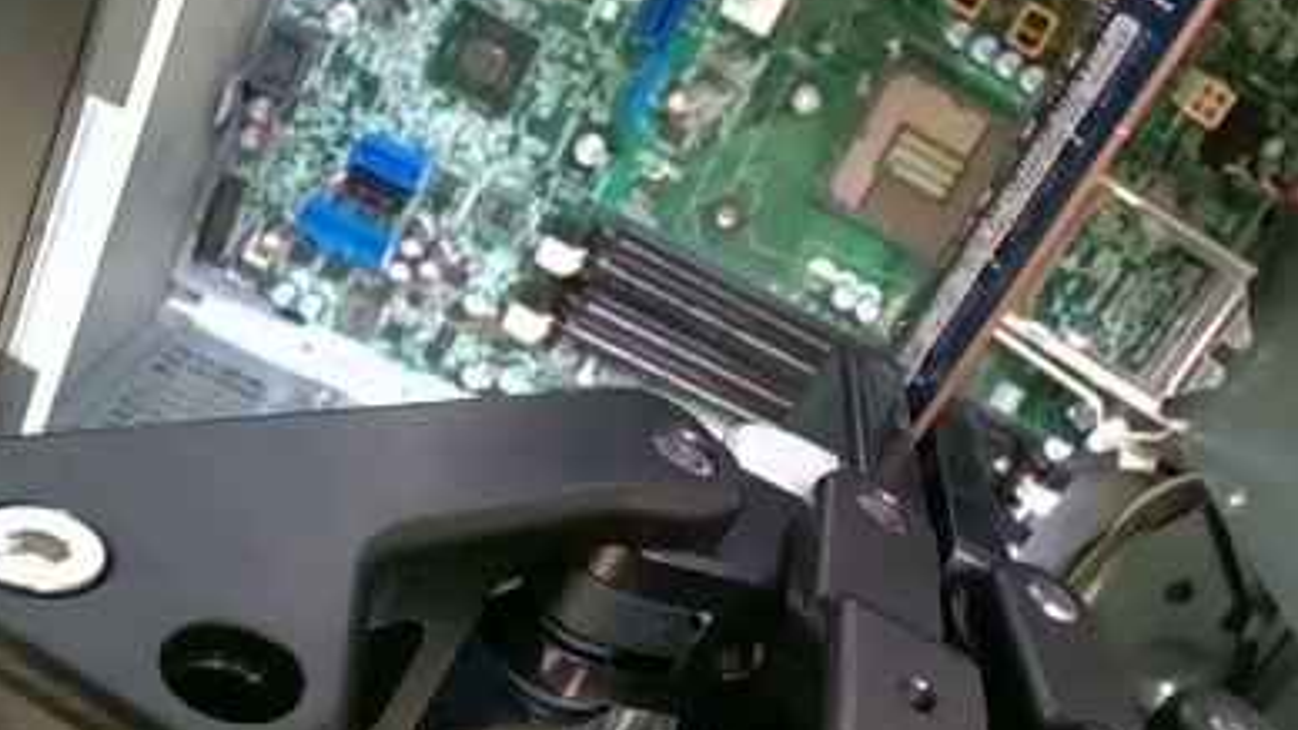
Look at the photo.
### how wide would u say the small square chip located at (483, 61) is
21 mm.

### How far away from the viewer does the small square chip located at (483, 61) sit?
328 mm.

